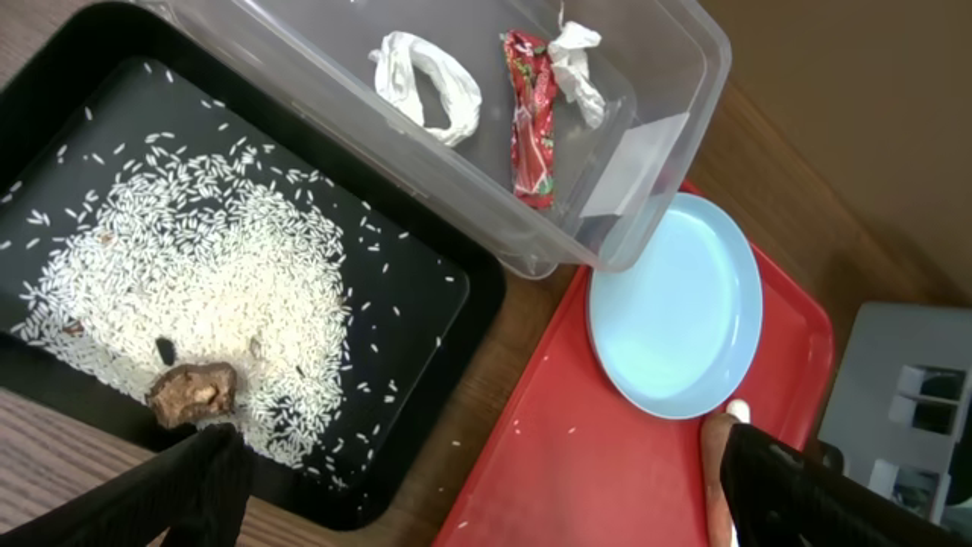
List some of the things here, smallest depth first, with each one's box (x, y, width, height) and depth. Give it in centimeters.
1. brown rock: [147, 363, 90, 65], 26.3 cm
2. small black object: [155, 337, 21, 29], 27.6 cm
3. white rice: [18, 155, 331, 311], 28.4 cm
4. crumpled white tissue: [369, 32, 112, 115], 32.6 cm
5. black tray: [0, 3, 504, 526], 33.8 cm
6. crumpled white tissue: [548, 9, 56, 119], 35.1 cm
7. clear plastic container: [141, 0, 590, 278], 35.3 cm
8. red candy wrapper: [504, 30, 53, 178], 35.6 cm
9. red plastic tray: [434, 248, 400, 299], 37.7 cm
10. brown sausage-shaped object: [700, 413, 40, 134], 40.7 cm
11. light blue plate: [589, 193, 173, 226], 42.0 cm

